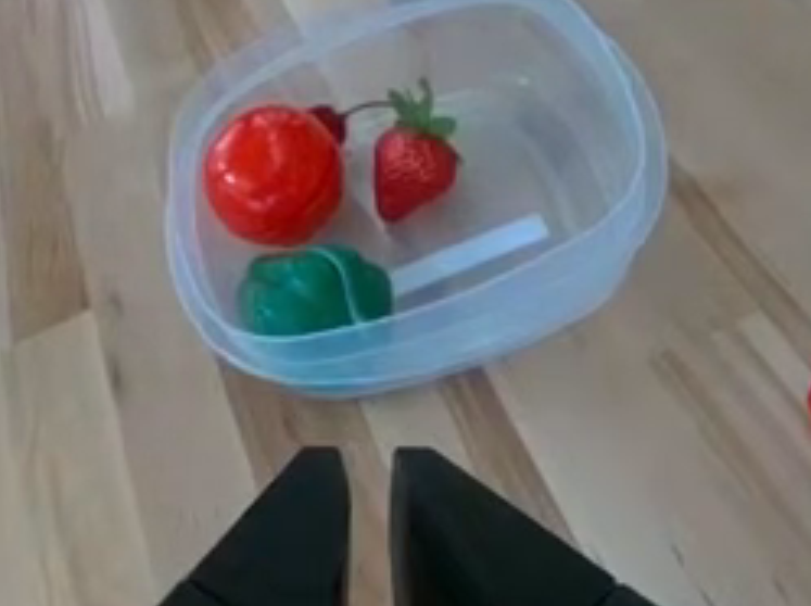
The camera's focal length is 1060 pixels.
Would the red tomato located at <275, 164> be too wide to fit between fingers spread 120 millimeters apart?
Answer: No
To bring the red tomato located at <275, 164> to the strawberry located at <415, 151>, is the motion to the right or to the left in the image?
Answer: Right
For the strawberry located at <415, 151> to reach the green pepper located at <314, 291>, which vertical direction in the image does it need to move?
Answer: Down
Work out the camera-relative left/right, up/down and forward/back move that takes the green pepper located at <314, 291> to the spot where the red tomato located at <275, 164> is.
Answer: Left: 14 millimeters, up: 49 millimeters, forward: 40 millimeters
